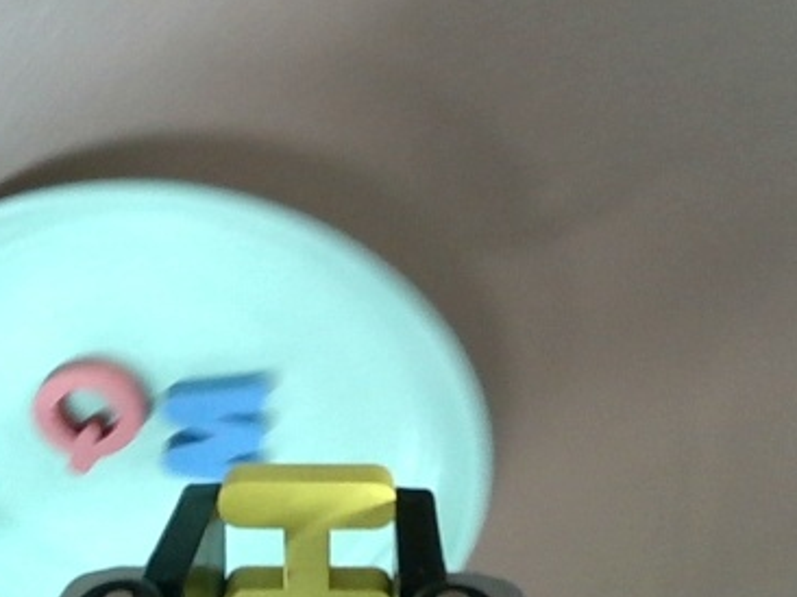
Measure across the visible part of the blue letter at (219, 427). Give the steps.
Actual span ≈ 2.9 cm
Endpoints: (175, 427), (268, 427)
Span in pixels = 268 - 175 = 93 px
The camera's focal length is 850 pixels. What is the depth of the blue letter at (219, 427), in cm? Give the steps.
Depth = focal length × actual span / span in pixels = 850 × 2.9 / 93 = 26.5 cm
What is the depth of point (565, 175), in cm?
24.5
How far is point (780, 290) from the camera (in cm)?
26.7
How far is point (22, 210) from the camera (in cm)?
21.5
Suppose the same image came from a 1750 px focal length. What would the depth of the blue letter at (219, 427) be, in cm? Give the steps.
Depth = focal length × actual span / span in pixels = 1750 × 2.9 / 93 = 54.6 cm
